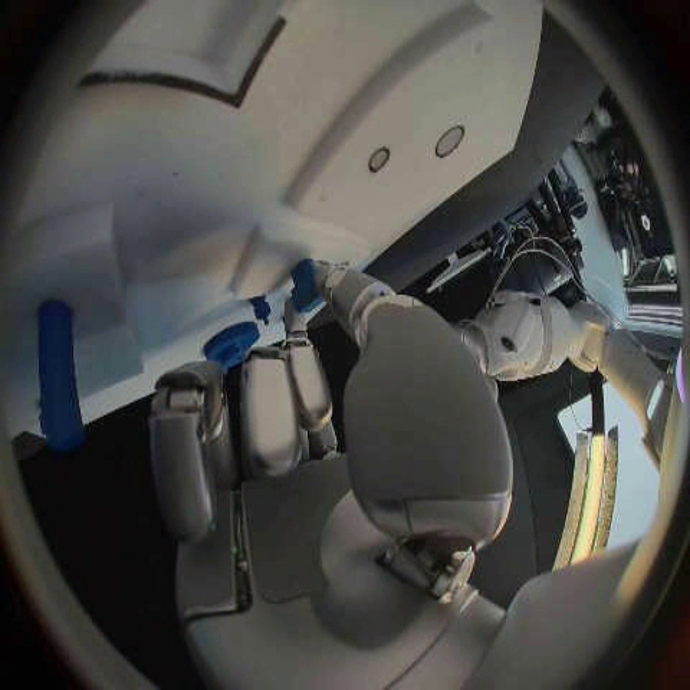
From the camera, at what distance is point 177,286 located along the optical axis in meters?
0.08

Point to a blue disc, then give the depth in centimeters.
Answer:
(230, 344), 17.5 centimeters

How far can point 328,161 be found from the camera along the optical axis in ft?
0.22

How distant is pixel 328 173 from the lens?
0.238 ft

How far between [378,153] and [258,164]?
0.178ft

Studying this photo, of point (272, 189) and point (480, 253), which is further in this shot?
point (480, 253)

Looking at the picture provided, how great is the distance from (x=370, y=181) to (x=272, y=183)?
53 millimetres

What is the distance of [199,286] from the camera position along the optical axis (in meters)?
0.09

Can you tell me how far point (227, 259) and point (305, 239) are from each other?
47 mm

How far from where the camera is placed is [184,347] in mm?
137

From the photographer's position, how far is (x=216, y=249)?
7.9cm

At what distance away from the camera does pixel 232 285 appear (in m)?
0.11

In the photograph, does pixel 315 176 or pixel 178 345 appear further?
pixel 178 345

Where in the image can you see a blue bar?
[55,374]

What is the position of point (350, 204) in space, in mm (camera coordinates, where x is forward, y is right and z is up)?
(102, 6, 65)

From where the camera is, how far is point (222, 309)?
0.428 ft

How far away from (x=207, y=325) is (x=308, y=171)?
4.87 inches

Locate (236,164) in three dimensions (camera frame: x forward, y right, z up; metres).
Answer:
(0.050, -0.036, 0.050)

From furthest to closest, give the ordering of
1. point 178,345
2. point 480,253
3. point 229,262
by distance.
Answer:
1. point 480,253
2. point 178,345
3. point 229,262
